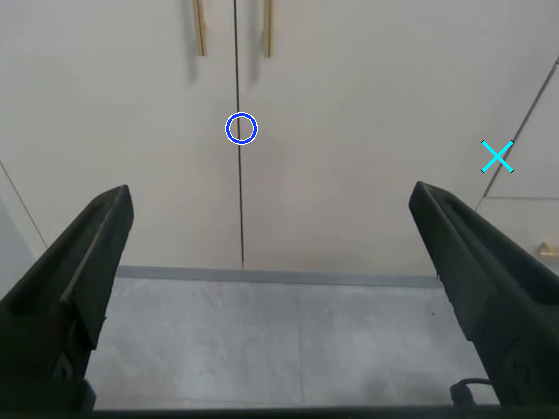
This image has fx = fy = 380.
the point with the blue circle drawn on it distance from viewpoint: 55 centimetres.
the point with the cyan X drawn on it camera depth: 61 centimetres.
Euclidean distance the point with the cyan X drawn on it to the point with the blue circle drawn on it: 39 centimetres.
